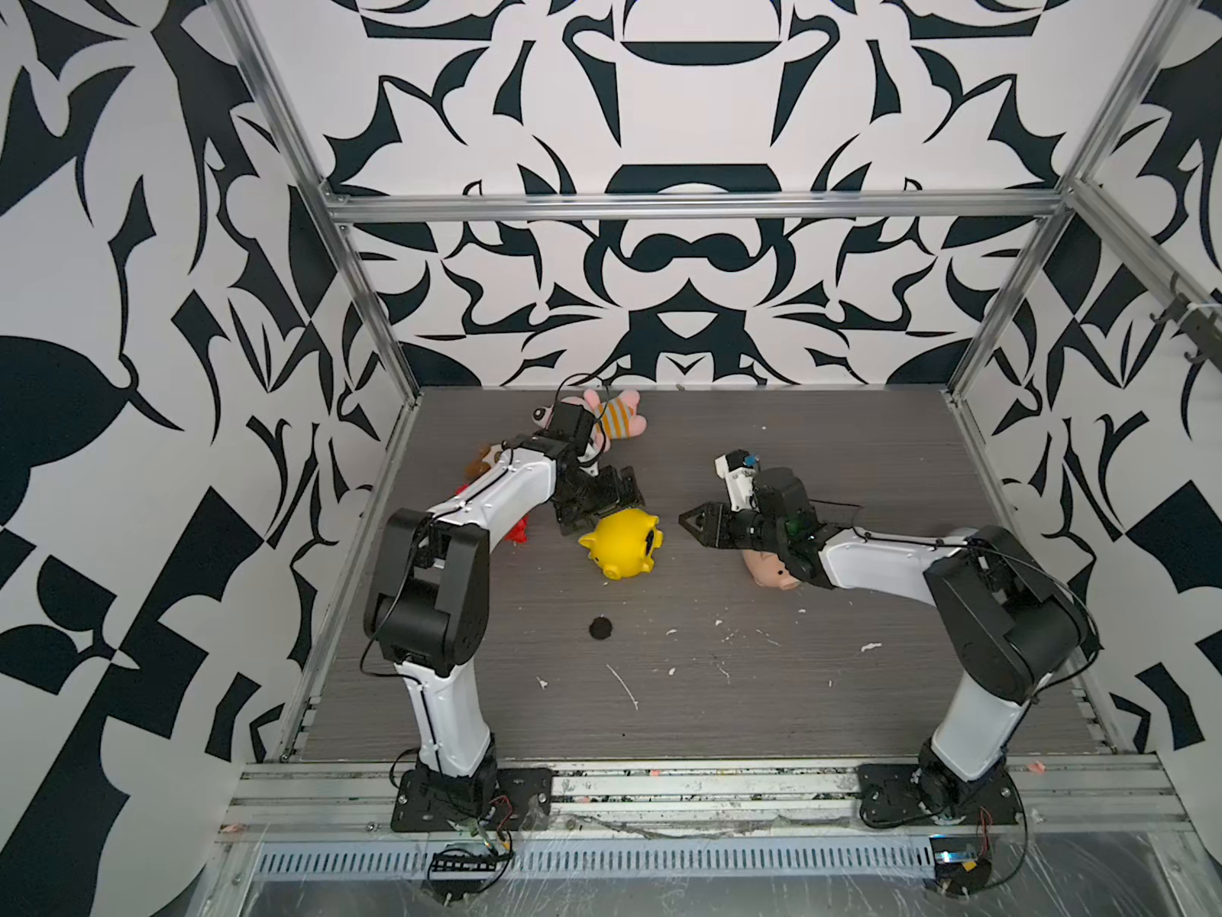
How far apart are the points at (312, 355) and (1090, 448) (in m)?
1.242
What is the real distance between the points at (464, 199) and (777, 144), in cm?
50.5
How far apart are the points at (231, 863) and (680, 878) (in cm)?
55.3
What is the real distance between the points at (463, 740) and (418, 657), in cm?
16.3
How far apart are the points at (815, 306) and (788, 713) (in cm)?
72.6
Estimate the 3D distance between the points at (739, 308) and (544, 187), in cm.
42.0
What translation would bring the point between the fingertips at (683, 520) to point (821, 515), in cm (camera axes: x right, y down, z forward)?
17.5, -2.7, -16.2
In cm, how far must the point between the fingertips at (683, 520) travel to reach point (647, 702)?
27.1
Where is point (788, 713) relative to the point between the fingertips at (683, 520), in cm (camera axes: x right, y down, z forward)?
14.7, 26.3, -9.3
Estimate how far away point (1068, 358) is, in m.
0.954
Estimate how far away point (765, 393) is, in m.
1.266
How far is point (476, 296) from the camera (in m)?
1.099
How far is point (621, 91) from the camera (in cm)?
82.7
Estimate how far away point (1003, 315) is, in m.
1.098
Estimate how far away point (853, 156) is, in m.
0.899
